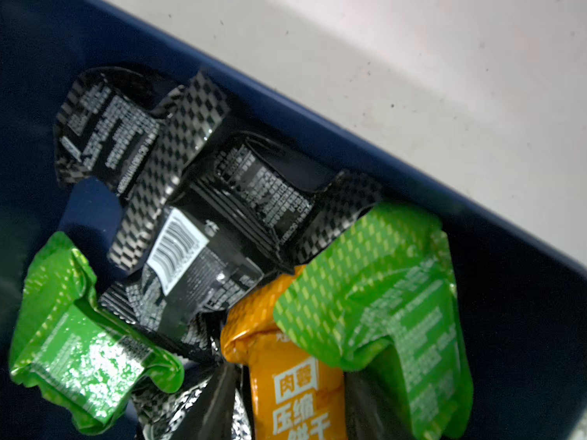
<question>Splitting the photo down the middle, which half would be wrong to throw away if the green packet at pixel 77,353 is needed, right or left?
a) left b) right</question>
<answer>a)</answer>
<question>If this picture were rotated 180 degrees, would the green packet at pixel 77,353 end up to the left or right of the barcode at pixel 181,241?
a) left b) right</question>
<answer>b)</answer>
<question>Compared with the barcode at pixel 181,241, does the green packet at pixel 77,353 have more room between it and the photo's top edge?
a) no b) yes</question>
<answer>b)</answer>
<question>Which side edge of the frame is the barcode at pixel 181,241 farthest from: right or left?
a) left b) right</question>
<answer>b)</answer>
<question>Suppose the image is a map with north at the top. Is the green packet at pixel 77,353 north of the barcode at pixel 181,241?
a) no b) yes</question>
<answer>a)</answer>
